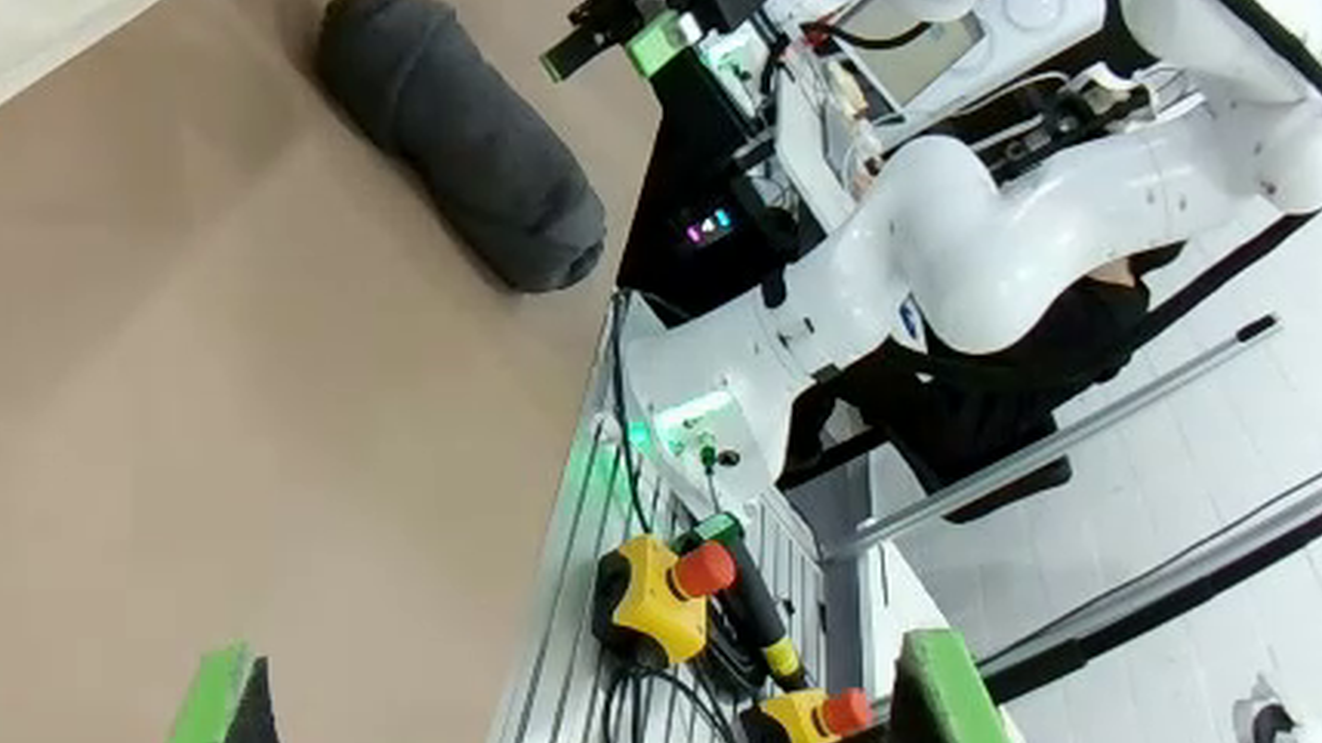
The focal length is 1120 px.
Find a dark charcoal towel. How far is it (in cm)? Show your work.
Position in the image: (402, 66)
Edge pixels: (421, 174), (511, 90)
Size in pixels = sqrt((511 - 421)^2 + (174 - 90)^2) = 123 px
True size: about 6.9 cm
Distance from the camera = focal length * true size / size in pixels = 1120 * 6.9 / 123 = 62.8 cm
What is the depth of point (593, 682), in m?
0.795
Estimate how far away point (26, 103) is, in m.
0.406
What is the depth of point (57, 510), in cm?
33.8
